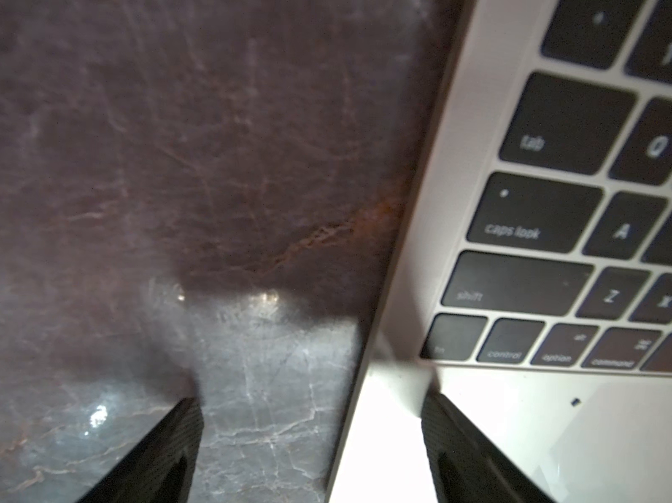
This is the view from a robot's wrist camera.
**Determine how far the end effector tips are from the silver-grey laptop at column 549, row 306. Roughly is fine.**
approx. 0.08 meters

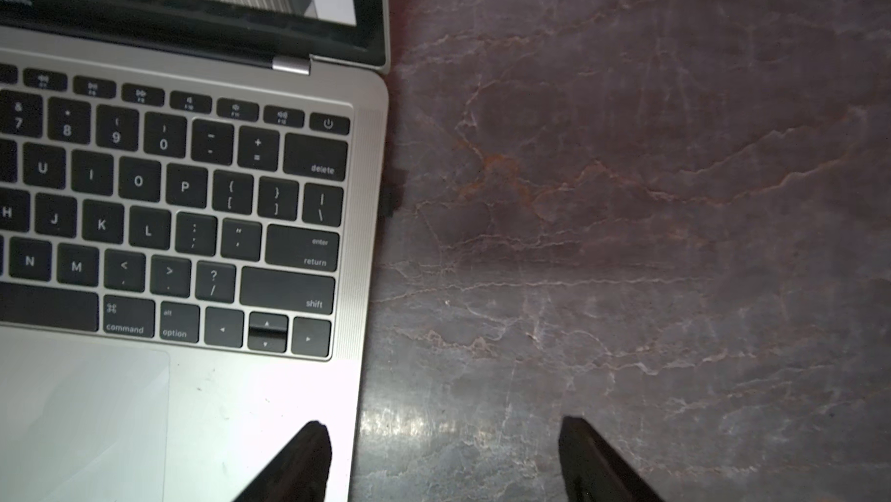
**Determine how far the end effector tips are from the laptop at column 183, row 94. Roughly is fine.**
approx. 0.16 meters

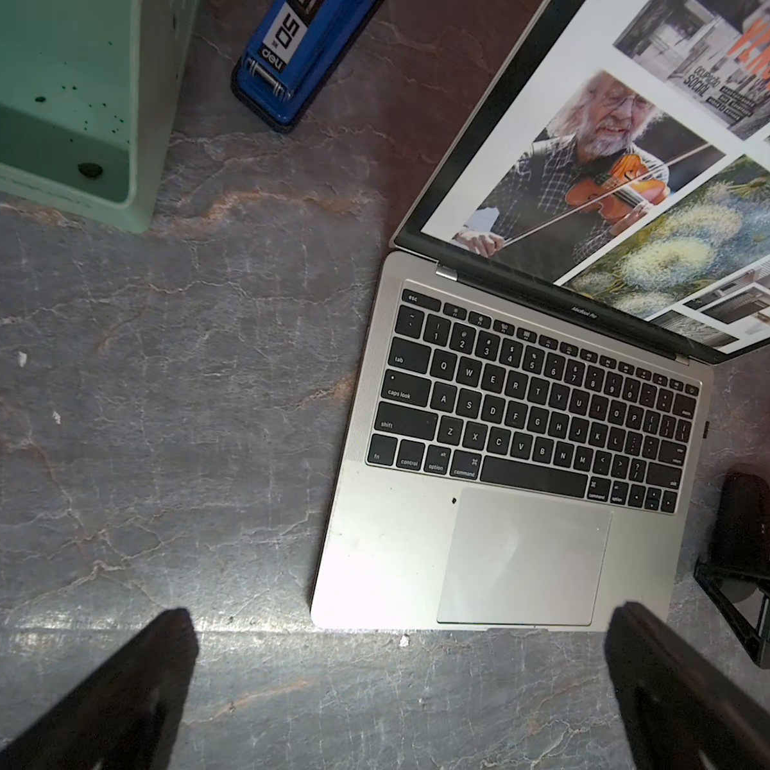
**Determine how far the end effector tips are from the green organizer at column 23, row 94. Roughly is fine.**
approx. 0.26 meters

